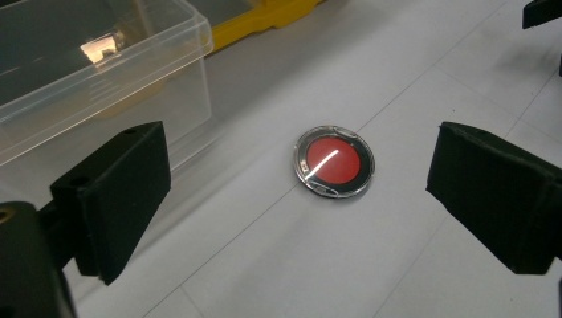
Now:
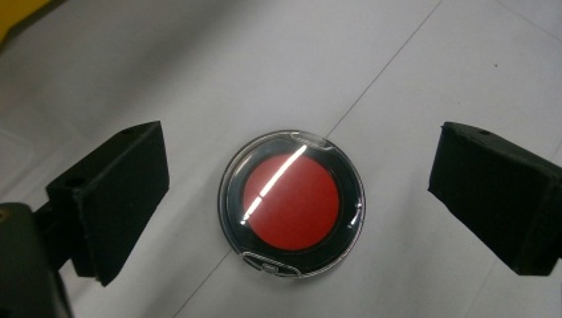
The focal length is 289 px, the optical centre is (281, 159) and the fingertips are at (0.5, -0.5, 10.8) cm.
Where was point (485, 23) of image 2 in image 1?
[447, 88]
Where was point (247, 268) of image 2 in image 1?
[306, 193]
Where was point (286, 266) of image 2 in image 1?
[331, 190]
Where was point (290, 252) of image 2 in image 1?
[333, 183]
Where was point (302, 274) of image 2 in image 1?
[339, 195]
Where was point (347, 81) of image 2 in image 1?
[366, 108]
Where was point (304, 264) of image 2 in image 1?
[340, 190]
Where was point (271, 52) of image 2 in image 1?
[322, 89]
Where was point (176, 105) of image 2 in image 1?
[268, 111]
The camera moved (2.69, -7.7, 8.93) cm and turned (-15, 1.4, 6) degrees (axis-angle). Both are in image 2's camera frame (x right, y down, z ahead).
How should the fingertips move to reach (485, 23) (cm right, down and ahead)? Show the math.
Same point in image 1: (447, 88)
Lens distortion: small
Corrected for the turn = (447, 88) rotated by (15, -1.4, -6) degrees = (443, -17)
Parallax in x = 443 - 485 = -42 px
Pixels from centre = 443 - 281 = 162 px
Depth = (focal length * move right - pixels from centre * move ahead) / parallax = (289 * 2.69 - 162 * 8.93) / (-42) = (777.41 - 1446.66) / (-42) = -669.25 / (-42) = 15.9 cm
Right of the camera: about 11.4 cm
Down from the camera: about -7.6 cm
From the fingertips = (right, down, depth) - fingertips = (11.4, -7.6, 15.9) - (0.5, -0.5, 10.8) = (10.9, -7.1, 5.1) cm
Between the fingers? no
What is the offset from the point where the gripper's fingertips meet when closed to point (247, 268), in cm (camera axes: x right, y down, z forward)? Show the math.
Same point in image 1: (306, 193)
Lens distortion: small
Corrected for the turn = (306, 193) rotated by (15, -1.4, -6) degrees = (298, 115)
Parallax in y = 115 - 268 = -153 px
Pixels from centre = 115 - 159 = -44 px
Depth = (focal length * move down - pixels from centre * move ahead) / parallax = (289 * (-7.7) - (-44) * 8.93) / (-153) = (-2225.3 - (-392.92)) / (-153) = -1832.38 / (-153) = 12.0 cm
Right of the camera = (x - centre x) * depth / focal length = (247 - 281) * 12.0 / 289 = -1.4 cm
Down from the camera = (y - centre y) * depth / focal length = (268 - 159) * 12.0 / 289 = 4.5 cm
From the fingertips = (right, down, depth) - fingertips = (-1.4, 4.5, 12.0) - (0.5, -0.5, 10.8) = (-1.9, 5.0, 1.2) cm
Between the fingers? no
